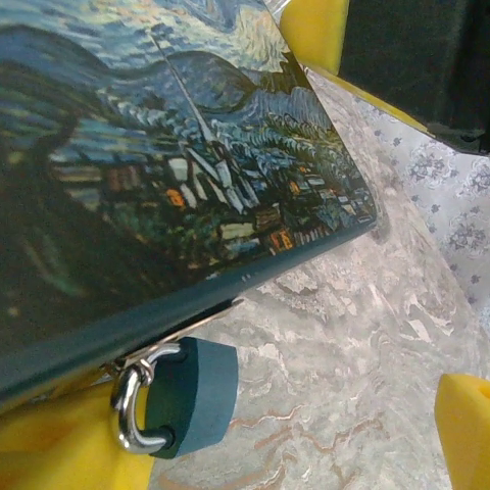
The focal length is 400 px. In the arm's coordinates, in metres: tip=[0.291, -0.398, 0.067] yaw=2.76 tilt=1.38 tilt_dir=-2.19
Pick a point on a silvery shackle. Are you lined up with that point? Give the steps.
Silvery shackle: pixel (130, 408)
Going straight down, the gripper lands at: (165, 448)
Offset right in the image: about -0.035 m
Offset up in the image: about -0.013 m (as if seen from straight overhead; perspective puts the point's pixel above the landing spot)
Image right, in the arm's axes = (cos(yaw), sin(yaw)) = (cos(2.76), sin(2.76)) = (-0.928, 0.372)
Image up, in the arm's axes = (-sin(yaw), cos(yaw)) = (-0.372, -0.928)
Move = offset right * image right + offset up * image up = -0.035 * (-0.928, 0.372) + (-0.013) * (-0.372, -0.928) = (0.037, -0.001) m
New position = tip + move = (0.291, -0.398) + (0.037, -0.001) = (0.328, -0.399) m
Distance to move = sqrt(0.037^2 + (-0.001)^2) = 0.037 m
Lined up (within 0.02 m)? 0.037 >= 0.02, so no
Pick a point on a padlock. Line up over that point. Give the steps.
Padlock: pixel (181, 398)
Going straight down, the gripper lands at: (165, 448)
Offset right in the image: about -0.022 m (as if seen from straight overhead; perspective puts the point's pixel right of the landing spot)
Offset up in the image: about -0.006 m (as if seen from straight overhead; perspective puts the point's pixel above the landing spot)
Image right, in the arm's axes = (cos(yaw), sin(yaw)) = (cos(2.76), sin(2.76)) = (-0.928, 0.372)
Image up, in the arm's axes = (-sin(yaw), cos(yaw)) = (-0.372, -0.928)
Move = offset right * image right + offset up * image up = -0.022 * (-0.928, 0.372) + (-0.006) * (-0.372, -0.928) = (0.023, -0.003) m
New position = tip + move = (0.291, -0.398) + (0.023, -0.003) = (0.314, -0.401) m
Distance to move = sqrt(0.023^2 + (-0.003)^2) = 0.023 m
Lined up to begin with (within 0.02 m)? 0.023 >= 0.02, so no
